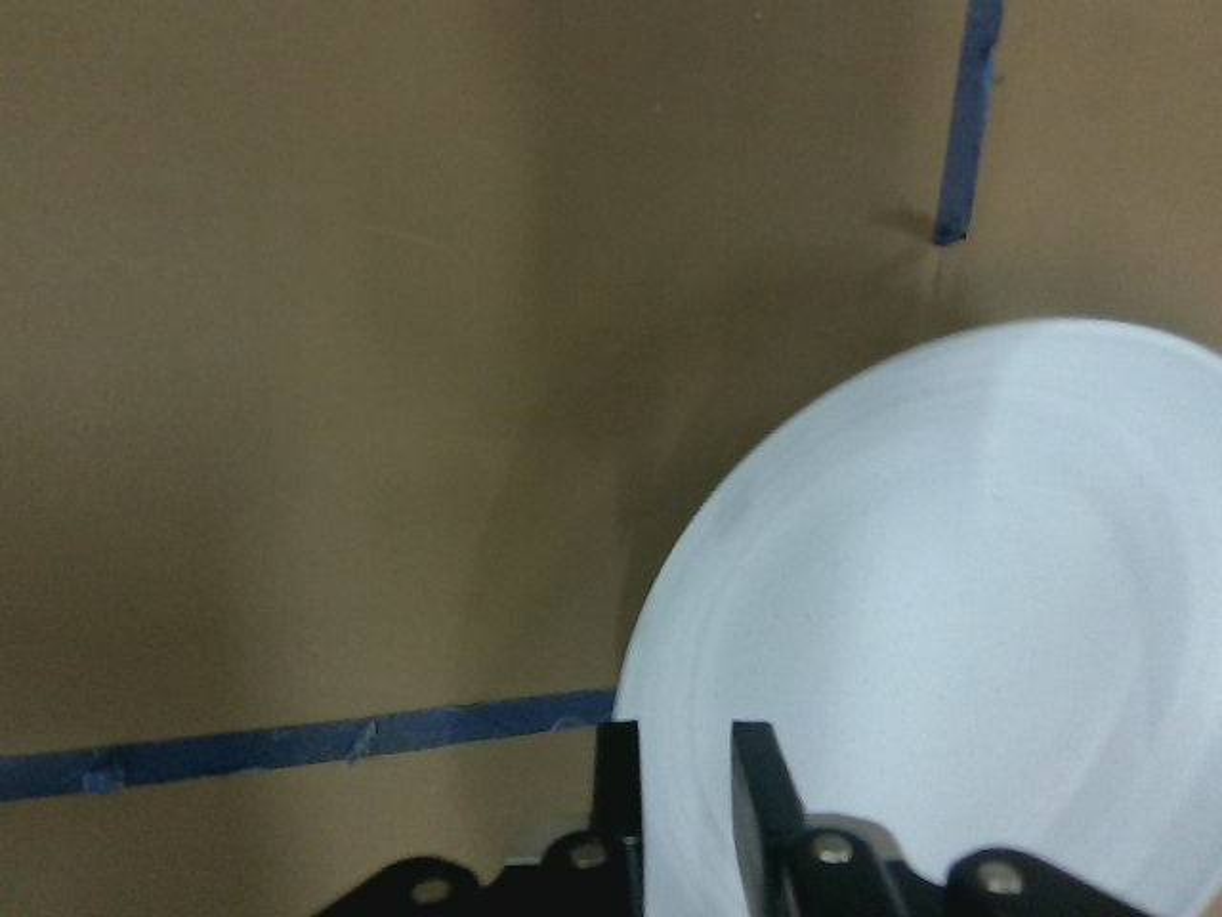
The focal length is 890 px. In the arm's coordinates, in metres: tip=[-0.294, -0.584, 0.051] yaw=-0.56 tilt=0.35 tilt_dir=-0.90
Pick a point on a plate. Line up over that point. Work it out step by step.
Plate: at (951, 577)
Spot straight below the gripper: (592, 651)
Error right in the image ~ 0.098 m
Error up in the image ~ 0.008 m
Image right, in the arm's axes = (cos(yaw), sin(yaw)) = (cos(-0.56), sin(-0.56)) = (0.847, -0.531)
Image up, in the arm's axes = (-sin(yaw), cos(yaw)) = (0.531, 0.847)
Move = error right * image right + error up * image up = 0.098 * (0.847, -0.531) + 0.008 * (0.531, 0.847) = (0.087, -0.045) m
Goal = tip + move = (-0.294, -0.584) + (0.087, -0.045) = (-0.207, -0.629) m
Length of the move = sqrt(0.087**2 + (-0.045)**2) = 0.098 m
Lined up already (within 0.02 m)? 0.098 >= 0.02, so no
